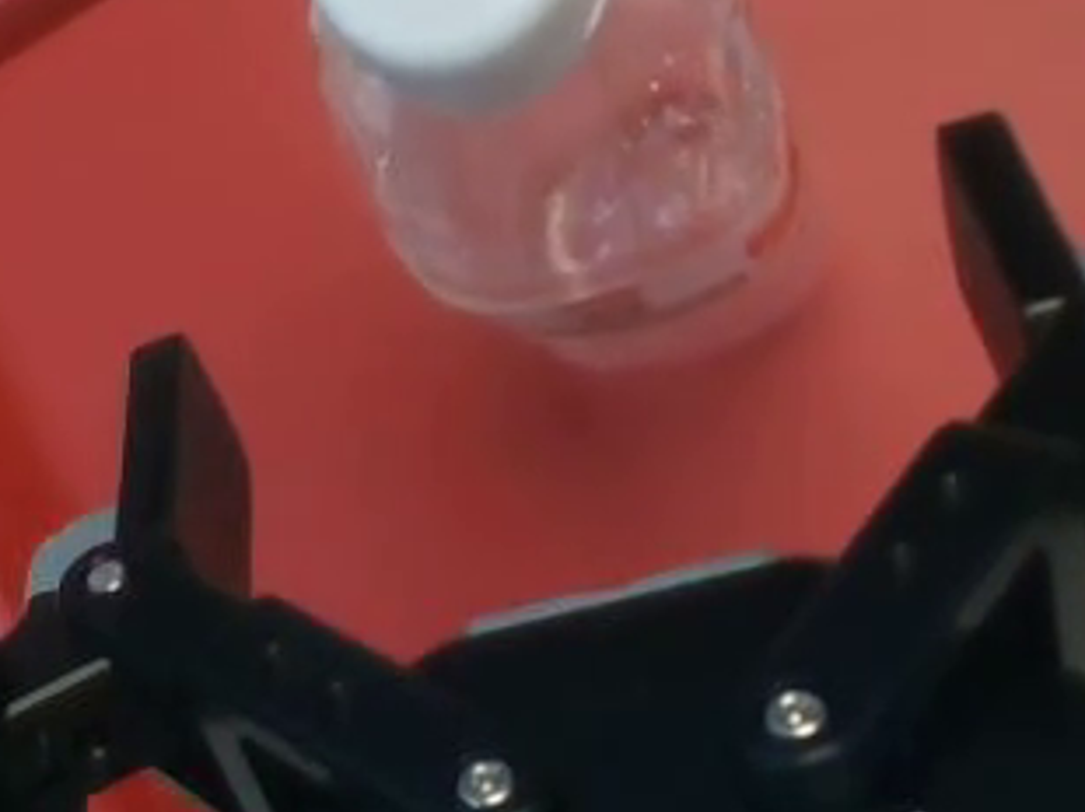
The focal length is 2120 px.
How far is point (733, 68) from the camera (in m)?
0.282
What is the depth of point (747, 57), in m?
0.288
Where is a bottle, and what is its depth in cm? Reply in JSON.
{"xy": [547, 85], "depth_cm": 24.6}
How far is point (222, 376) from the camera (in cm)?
48.2
